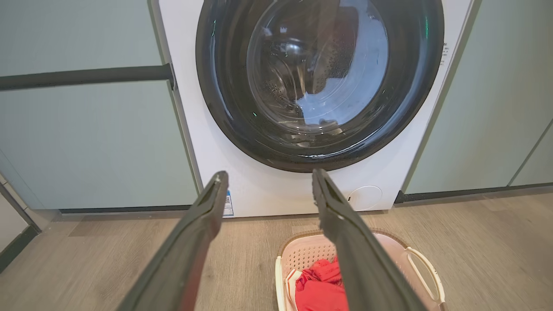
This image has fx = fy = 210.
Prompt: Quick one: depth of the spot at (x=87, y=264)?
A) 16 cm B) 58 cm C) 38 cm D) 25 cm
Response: B)

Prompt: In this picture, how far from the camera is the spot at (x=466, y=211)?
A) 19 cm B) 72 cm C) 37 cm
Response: B)

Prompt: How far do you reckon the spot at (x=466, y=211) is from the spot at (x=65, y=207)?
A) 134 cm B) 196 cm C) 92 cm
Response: A)

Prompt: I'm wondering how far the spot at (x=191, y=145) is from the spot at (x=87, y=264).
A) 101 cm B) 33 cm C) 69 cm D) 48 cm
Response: D)

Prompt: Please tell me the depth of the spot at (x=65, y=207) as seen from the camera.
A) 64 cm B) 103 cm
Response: A)

